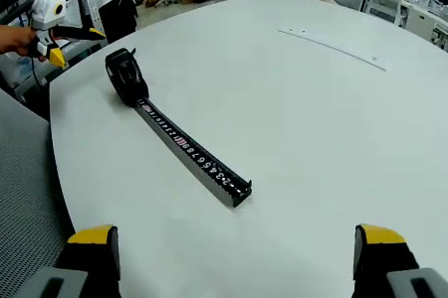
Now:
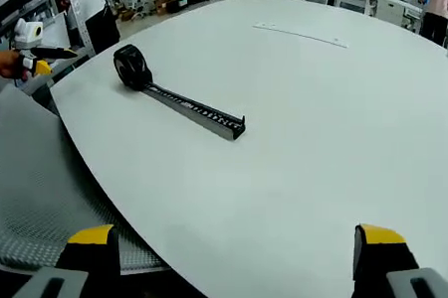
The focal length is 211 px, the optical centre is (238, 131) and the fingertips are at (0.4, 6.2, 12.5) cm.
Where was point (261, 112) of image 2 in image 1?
[270, 157]
